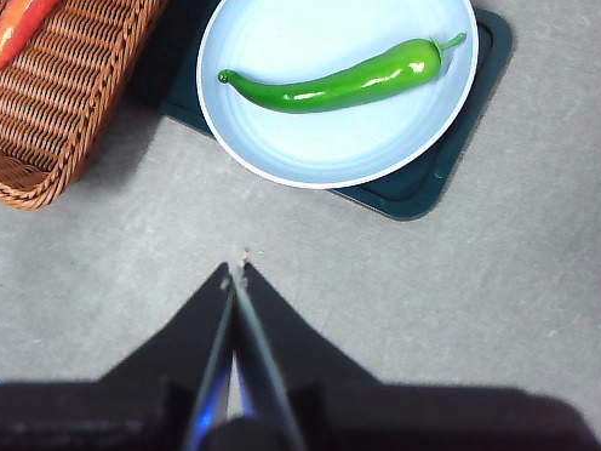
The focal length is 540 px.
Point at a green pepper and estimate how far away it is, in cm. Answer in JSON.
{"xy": [410, 64], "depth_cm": 36.2}
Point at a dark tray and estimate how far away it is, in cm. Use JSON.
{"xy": [404, 194], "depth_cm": 37.4}
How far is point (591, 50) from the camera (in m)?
0.365
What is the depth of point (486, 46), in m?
0.383
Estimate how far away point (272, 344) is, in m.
0.090
